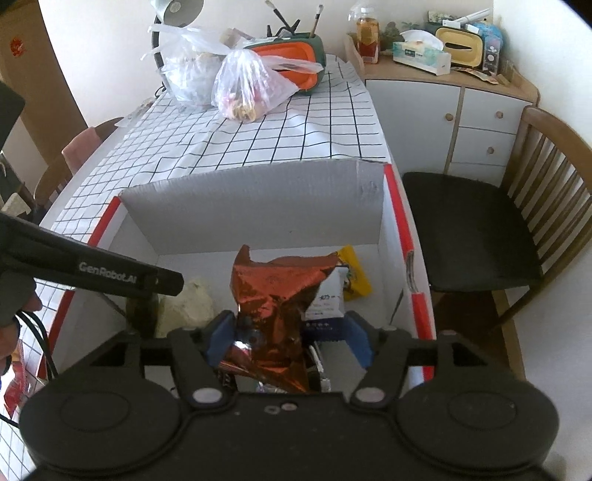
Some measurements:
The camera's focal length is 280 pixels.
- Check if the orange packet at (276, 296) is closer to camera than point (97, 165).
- yes
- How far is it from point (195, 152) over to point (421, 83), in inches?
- ~23.5 inches
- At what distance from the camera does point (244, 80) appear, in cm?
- ~46.8 centimeters
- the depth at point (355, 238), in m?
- ~0.285 meters
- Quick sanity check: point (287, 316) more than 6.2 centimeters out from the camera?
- yes
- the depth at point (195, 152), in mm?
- ~475 millimeters
